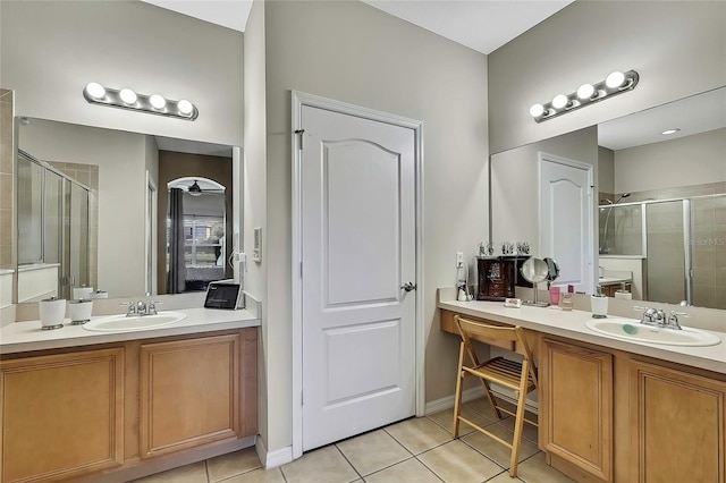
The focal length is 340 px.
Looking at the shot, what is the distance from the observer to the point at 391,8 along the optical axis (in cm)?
234

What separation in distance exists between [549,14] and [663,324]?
2135 millimetres

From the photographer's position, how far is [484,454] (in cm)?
203

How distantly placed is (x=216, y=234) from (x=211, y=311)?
55 centimetres

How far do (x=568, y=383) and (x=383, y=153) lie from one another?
5.70ft

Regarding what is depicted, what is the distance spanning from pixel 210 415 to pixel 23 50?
229cm

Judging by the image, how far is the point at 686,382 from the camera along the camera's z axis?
4.41 ft

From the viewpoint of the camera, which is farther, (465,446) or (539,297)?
(539,297)

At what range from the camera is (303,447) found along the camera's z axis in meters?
2.02

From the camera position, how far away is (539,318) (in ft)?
6.57

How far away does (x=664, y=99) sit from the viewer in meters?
1.87

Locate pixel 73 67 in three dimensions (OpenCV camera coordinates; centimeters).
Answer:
(-171, -102, 199)

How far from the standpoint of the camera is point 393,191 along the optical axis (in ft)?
7.80

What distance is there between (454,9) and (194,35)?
1.79 m

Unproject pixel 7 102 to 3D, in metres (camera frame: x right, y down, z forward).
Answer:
(-1.94, -0.76, 1.84)

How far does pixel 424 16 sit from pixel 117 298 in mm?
2808

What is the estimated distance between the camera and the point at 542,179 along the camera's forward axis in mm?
2518

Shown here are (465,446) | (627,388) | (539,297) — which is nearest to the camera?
(627,388)

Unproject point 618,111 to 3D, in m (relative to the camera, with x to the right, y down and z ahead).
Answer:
(1.56, -0.79, 2.06)

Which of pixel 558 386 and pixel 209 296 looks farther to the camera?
pixel 209 296

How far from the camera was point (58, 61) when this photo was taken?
1956 millimetres

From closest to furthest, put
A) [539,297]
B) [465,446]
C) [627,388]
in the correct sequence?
[627,388] < [465,446] < [539,297]

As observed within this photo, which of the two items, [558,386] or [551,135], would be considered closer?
[558,386]
